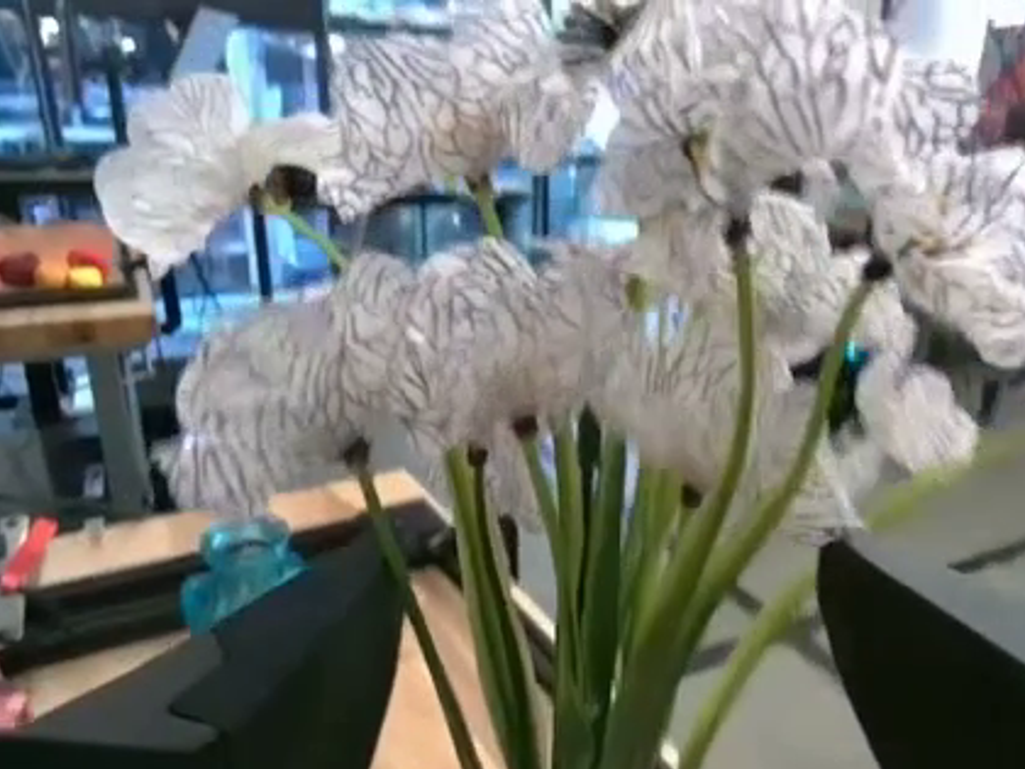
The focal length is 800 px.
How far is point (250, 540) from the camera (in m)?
0.41
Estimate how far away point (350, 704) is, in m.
0.08
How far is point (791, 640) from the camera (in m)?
1.94
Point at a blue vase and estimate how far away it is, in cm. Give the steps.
Location: (250, 557)
Endpoints: (181, 596), (289, 529)
Apparent span = √((289 - 181)² + (596 - 529)²) = 127 px
Real span ≈ 6.8 cm
Distance = focal length × real span / apparent span = 800 × 6.8 / 127 = 42.8 cm
